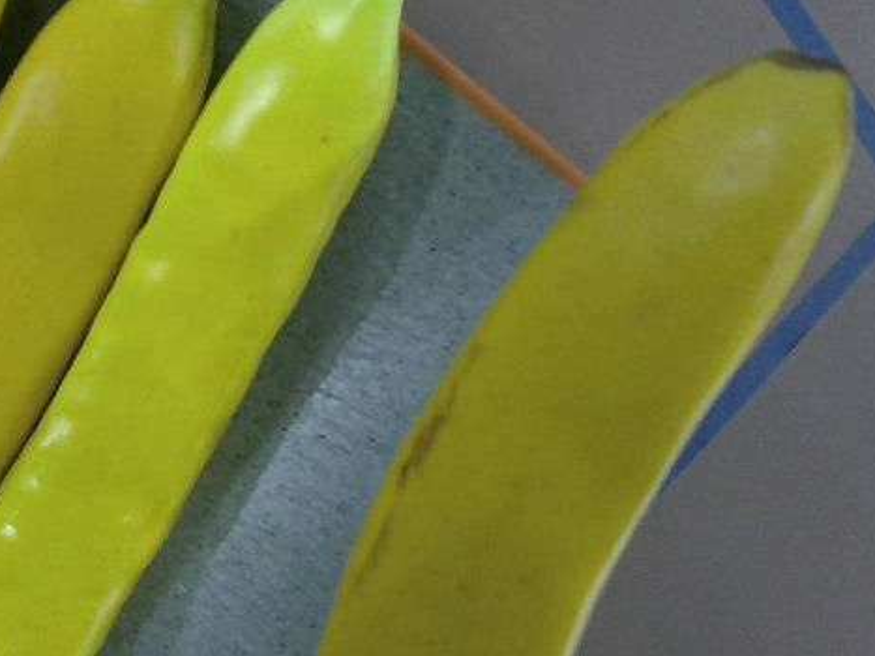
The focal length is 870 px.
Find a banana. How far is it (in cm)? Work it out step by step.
Location: (533, 462)
Endpoints: (461, 350), (670, 464)
Apparent size = √((670 - 461)² + (464 - 350)²) = 238 px
Actual size ≈ 3.2 cm
Distance from the camera = focal length · actual size / apparent size = 870 · 3.2 / 238 = 11.7 cm
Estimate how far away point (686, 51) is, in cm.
26.7
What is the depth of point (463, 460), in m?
0.12
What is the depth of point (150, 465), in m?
0.17
